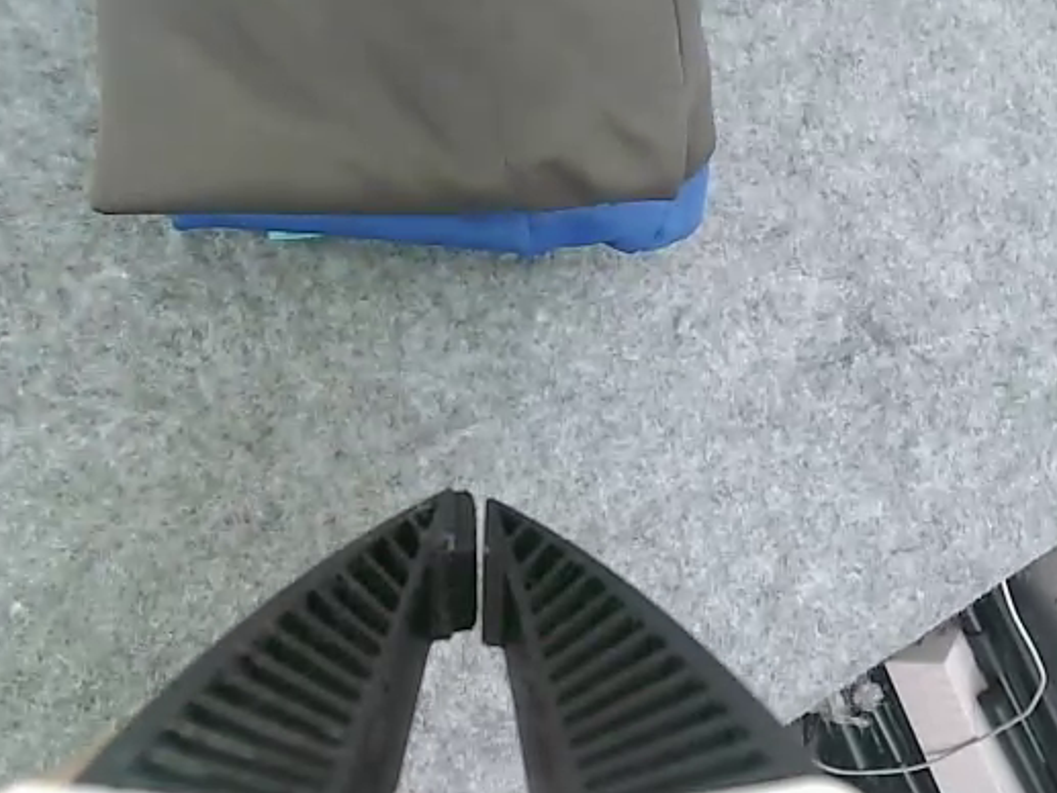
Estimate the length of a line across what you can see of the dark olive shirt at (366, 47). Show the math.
Real size ≈ 14.5 cm
Edge pixels: (101, 47), (704, 47)
Size in the image = 704 − 101 = 603 px
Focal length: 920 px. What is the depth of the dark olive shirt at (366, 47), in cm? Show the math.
Distance from the camera = focal length × real size / size in the image = 920 × 14.5 / 603 = 22.1 cm
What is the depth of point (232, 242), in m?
0.26
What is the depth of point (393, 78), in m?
0.23
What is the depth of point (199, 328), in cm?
25.5
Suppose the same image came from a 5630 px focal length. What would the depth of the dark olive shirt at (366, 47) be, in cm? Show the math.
Distance from the camera = focal length × real size / size in the image = 5630 × 14.5 / 603 = 135.4 cm
